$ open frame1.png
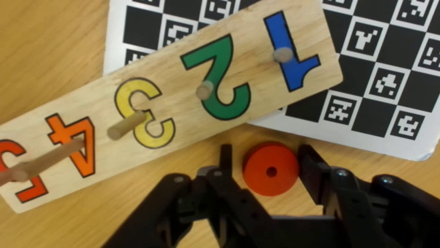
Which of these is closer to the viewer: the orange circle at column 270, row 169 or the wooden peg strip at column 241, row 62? wooden peg strip
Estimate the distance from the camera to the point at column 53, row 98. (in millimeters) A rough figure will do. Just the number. 156
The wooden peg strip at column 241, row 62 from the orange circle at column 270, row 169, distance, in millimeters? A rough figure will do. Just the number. 76
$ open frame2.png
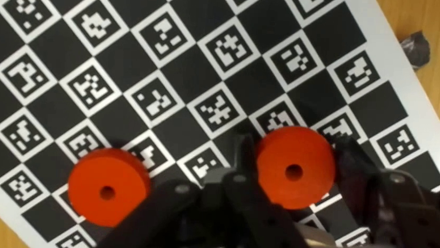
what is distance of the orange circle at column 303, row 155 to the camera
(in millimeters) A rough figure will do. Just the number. 162
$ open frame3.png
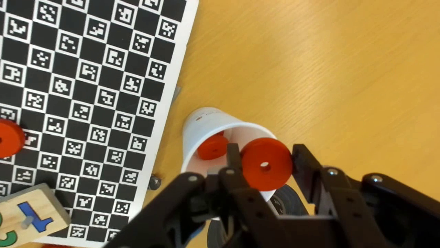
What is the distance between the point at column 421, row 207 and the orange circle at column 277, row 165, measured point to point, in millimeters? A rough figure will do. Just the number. 78
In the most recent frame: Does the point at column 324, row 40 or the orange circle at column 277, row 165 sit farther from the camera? point at column 324, row 40
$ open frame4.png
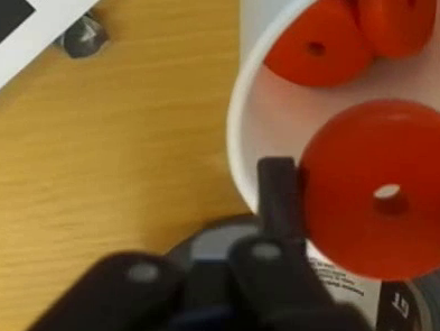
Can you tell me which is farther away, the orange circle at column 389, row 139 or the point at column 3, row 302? point at column 3, row 302
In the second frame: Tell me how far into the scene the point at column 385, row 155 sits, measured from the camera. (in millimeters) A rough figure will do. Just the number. 179
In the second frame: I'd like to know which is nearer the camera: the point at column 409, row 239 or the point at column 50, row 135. point at column 409, row 239
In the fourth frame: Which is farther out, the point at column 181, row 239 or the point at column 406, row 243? point at column 181, row 239
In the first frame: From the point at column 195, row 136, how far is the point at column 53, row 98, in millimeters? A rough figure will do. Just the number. 93
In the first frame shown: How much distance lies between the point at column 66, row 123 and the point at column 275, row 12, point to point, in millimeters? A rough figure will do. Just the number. 127
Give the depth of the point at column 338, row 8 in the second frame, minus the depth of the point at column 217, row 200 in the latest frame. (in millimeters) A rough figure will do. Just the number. -173
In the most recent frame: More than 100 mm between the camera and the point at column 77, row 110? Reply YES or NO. YES
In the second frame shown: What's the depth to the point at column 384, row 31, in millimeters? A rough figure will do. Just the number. 159
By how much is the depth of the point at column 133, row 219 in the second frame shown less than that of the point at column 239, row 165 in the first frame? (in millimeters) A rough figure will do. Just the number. 64
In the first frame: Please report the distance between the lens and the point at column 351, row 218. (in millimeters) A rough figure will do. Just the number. 86
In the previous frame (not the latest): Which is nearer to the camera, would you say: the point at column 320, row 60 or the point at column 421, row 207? point at column 421, row 207
